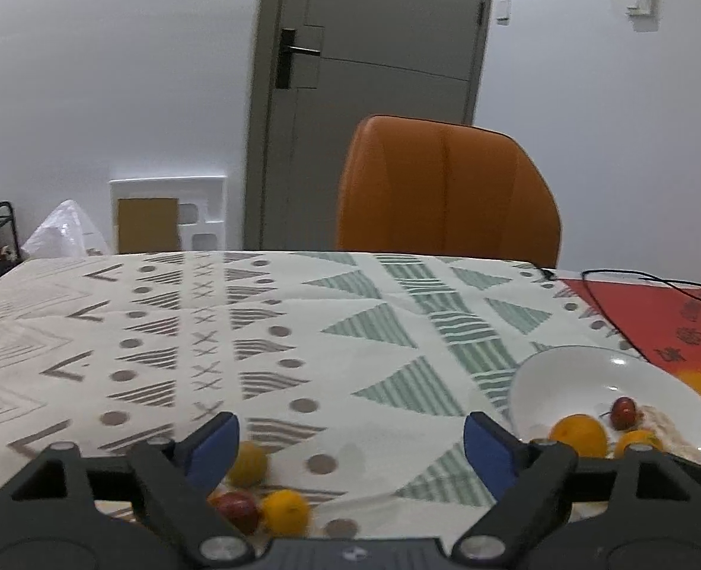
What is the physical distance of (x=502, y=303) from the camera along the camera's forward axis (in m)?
0.456

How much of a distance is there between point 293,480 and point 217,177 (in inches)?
59.48

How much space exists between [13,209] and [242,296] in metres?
1.655

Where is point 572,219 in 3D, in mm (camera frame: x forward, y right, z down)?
(1176, 650, -200)

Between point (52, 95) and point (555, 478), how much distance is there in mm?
1842

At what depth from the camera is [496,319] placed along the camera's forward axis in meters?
0.426

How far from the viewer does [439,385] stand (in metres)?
0.322

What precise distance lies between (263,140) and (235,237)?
39.6 cm

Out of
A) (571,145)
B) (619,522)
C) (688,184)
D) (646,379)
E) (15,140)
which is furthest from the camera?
(15,140)

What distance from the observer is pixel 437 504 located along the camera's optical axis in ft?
0.733

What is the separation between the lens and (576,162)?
113.5 centimetres

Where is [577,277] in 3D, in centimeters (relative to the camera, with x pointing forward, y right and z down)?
(59.7, 33.9, -1.6)

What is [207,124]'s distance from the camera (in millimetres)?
1500

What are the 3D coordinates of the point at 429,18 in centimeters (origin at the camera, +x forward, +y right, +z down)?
(148.2, 30.4, -104.7)

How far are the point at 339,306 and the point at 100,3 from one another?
1.589 meters

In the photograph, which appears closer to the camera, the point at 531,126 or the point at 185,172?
the point at 531,126

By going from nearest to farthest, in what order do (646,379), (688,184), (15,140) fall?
(646,379) → (688,184) → (15,140)

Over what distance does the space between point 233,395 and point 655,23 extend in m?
1.206

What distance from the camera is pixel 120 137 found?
4.698ft

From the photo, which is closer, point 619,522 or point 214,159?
point 619,522

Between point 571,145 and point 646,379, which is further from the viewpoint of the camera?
point 571,145

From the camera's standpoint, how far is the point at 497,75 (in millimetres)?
1503

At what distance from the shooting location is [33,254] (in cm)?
129.6
